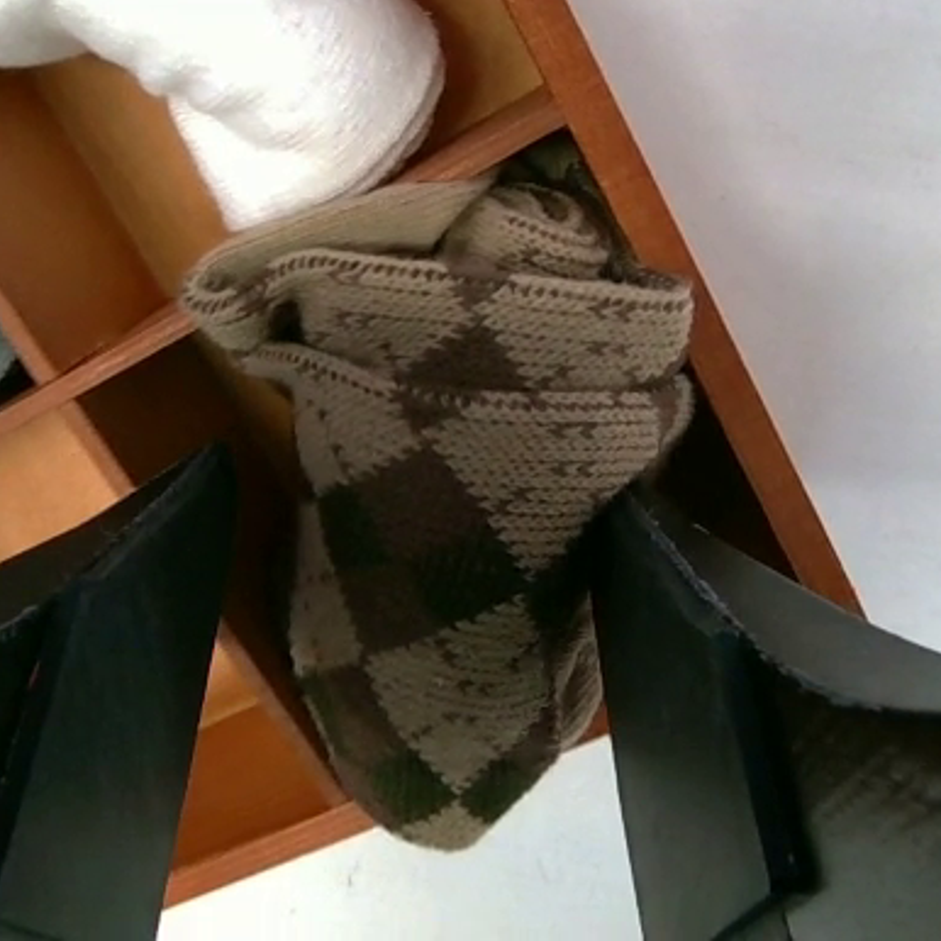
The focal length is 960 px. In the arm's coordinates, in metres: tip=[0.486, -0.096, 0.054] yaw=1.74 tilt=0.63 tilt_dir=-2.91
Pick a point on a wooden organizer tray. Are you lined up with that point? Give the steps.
Wooden organizer tray: at (52, 174)
Where the gripper would land if lowered vertically: (409, 475)
Offset right in the image ~ -0.063 m
Offset up in the image ~ 0.044 m
Image right, in the arm's axes = (cos(yaw), sin(yaw)) = (cos(1.74), sin(1.74)) = (-0.168, 0.986)
Image up, in the arm's axes = (-sin(yaw), cos(yaw)) = (-0.986, -0.168)
Move = offset right * image right + offset up * image up = -0.063 * (-0.168, 0.986) + 0.044 * (-0.986, -0.168) = (-0.033, -0.070) m
New position = tip + move = (0.486, -0.096) + (-0.033, -0.070) = (0.453, -0.166) m
Length of the move = sqrt((-0.033)**2 + (-0.070)**2) = 0.077 m
Lined up (within 0.02 m)? 0.077 >= 0.02, so no
